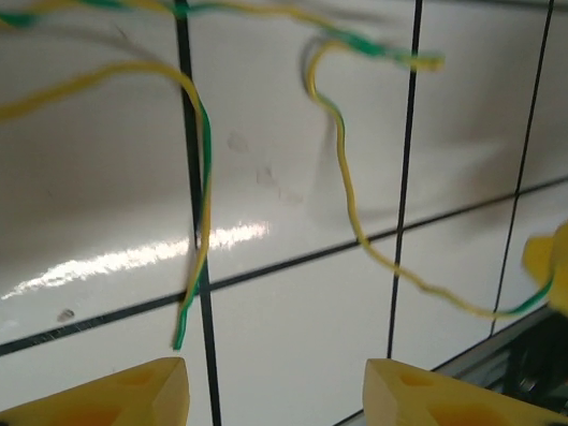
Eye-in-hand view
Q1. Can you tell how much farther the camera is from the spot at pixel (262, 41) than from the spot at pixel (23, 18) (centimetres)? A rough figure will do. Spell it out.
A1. four centimetres

